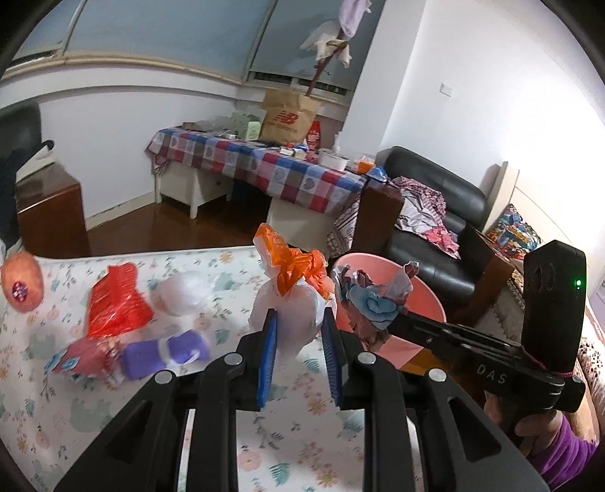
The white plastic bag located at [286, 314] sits 112 mm from the camera.
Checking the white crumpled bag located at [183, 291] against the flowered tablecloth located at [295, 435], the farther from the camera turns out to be the white crumpled bag.
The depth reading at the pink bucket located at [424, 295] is 427 mm.
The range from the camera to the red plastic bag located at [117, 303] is 190 mm.
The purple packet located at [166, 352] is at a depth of 188 mm.
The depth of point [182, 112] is 1260 mm.
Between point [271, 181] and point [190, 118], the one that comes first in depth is point [271, 181].
